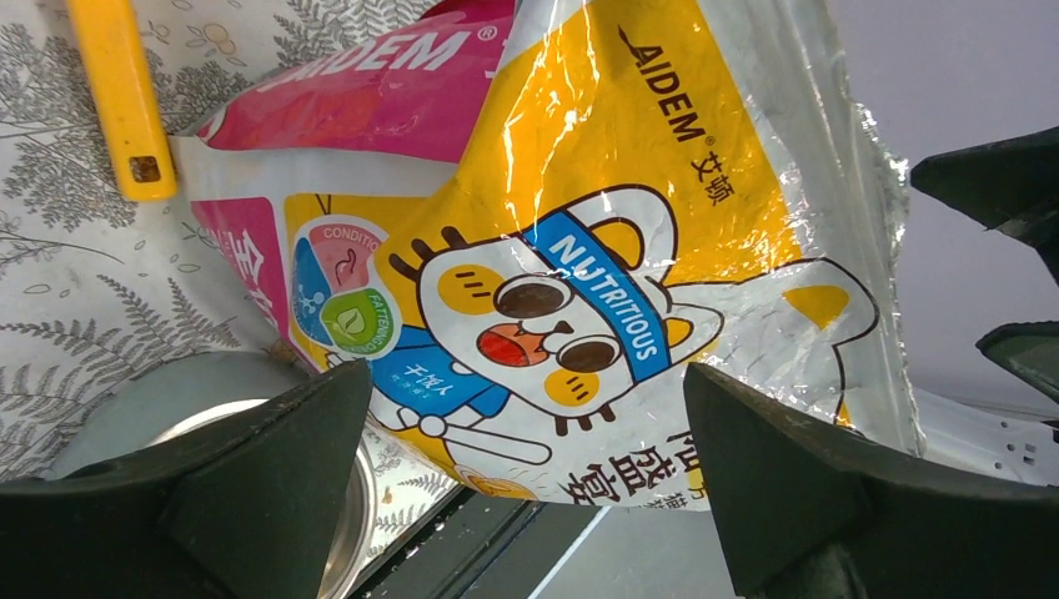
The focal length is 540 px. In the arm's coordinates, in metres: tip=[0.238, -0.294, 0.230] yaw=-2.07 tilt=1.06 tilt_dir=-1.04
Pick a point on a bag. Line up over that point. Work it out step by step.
Bag: at (656, 227)
Where the gripper would land: (407, 352)
Offset right in the image ≈ 0.041 m
Offset up in the image ≈ 0.043 m
Image right, in the arm's axes = (cos(yaw), sin(yaw)) = (cos(-2.07), sin(-2.07)) = (-0.479, -0.878)
Image up, in the arm's axes = (-sin(yaw), cos(yaw)) = (0.878, -0.479)
Move = offset right · image right + offset up · image up = 0.041 · (-0.479, -0.878) + 0.043 · (0.878, -0.479) = (0.018, -0.057) m
Target = tip + move = (0.238, -0.294) + (0.018, -0.057) = (0.256, -0.351) m
Length of the move = √(0.018² + (-0.057)²) = 0.060 m
Lined up already (within 0.02 m)? 0.060 ≥ 0.02, so no
